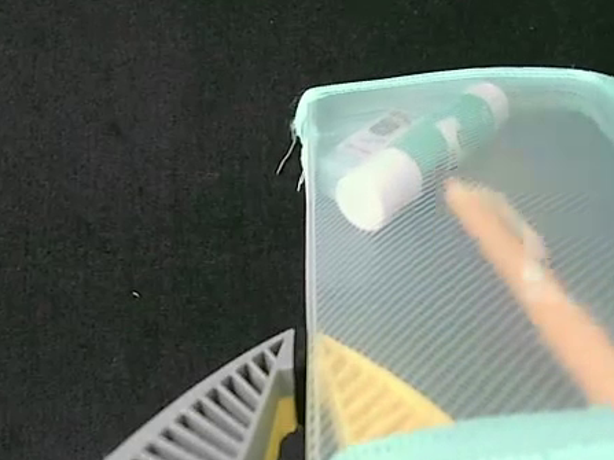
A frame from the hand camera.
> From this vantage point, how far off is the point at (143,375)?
0.244 meters
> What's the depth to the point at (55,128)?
0.260 meters
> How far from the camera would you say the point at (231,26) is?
0.256 meters
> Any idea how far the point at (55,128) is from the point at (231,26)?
0.082 meters
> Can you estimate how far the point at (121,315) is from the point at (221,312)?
0.040 meters
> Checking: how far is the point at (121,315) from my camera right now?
0.247 meters
